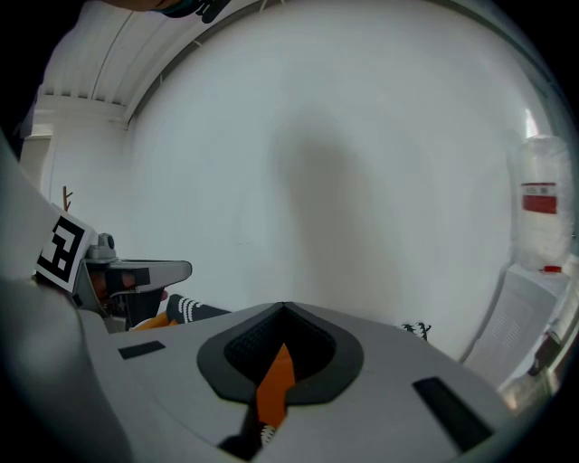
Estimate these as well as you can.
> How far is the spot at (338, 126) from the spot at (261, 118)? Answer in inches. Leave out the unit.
10.5
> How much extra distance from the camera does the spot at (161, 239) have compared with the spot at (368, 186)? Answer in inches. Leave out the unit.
14.8
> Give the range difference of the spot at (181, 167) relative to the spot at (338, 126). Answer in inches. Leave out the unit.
8.9
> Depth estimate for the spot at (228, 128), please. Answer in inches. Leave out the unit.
17.4
